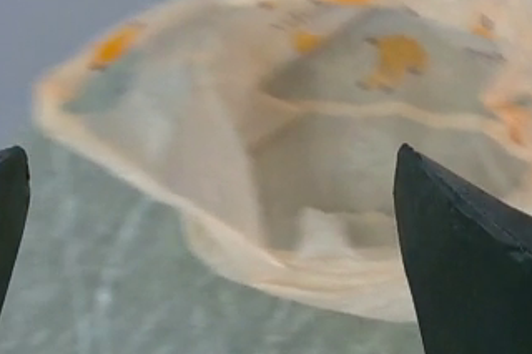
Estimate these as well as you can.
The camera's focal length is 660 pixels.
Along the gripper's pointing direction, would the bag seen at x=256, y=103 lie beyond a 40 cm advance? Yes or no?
No.
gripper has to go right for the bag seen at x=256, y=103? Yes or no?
Yes.
